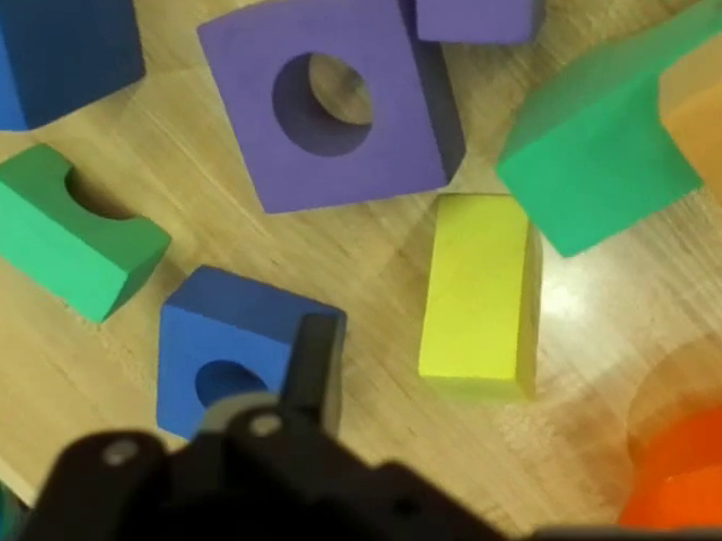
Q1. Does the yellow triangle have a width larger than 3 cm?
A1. Yep.

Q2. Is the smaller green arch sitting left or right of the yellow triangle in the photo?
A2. Left.

